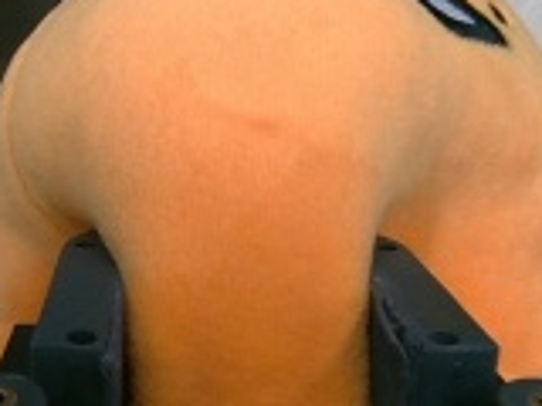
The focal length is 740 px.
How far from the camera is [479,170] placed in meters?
0.12

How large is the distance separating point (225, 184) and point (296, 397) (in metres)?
0.03

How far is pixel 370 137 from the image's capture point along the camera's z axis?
3.52 inches

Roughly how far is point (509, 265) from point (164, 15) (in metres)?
0.07

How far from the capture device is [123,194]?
84 millimetres

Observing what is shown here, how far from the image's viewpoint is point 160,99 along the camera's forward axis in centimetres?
8.5

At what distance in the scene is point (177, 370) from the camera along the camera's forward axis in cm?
8.2

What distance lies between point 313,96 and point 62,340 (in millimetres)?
40

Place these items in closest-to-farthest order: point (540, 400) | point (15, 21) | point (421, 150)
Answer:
1. point (540, 400)
2. point (421, 150)
3. point (15, 21)

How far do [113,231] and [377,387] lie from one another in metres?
0.04

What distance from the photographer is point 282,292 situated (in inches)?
3.25

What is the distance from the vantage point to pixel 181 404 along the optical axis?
82mm

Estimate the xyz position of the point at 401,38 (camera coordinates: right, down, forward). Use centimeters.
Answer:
(1.6, -2.1, 9.9)

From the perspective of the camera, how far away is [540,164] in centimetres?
12.4

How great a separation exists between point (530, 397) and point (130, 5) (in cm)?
6.3

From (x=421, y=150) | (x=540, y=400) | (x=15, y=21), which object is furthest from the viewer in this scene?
(x=15, y=21)

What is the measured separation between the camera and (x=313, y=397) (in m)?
0.08

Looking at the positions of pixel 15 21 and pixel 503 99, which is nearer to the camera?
pixel 503 99

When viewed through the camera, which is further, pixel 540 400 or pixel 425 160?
pixel 425 160

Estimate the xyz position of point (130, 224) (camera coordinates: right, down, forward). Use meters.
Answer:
(-0.016, 0.003, 0.084)

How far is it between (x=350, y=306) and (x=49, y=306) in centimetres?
3.4

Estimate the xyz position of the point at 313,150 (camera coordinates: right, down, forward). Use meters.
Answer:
(0.004, -0.006, 0.084)
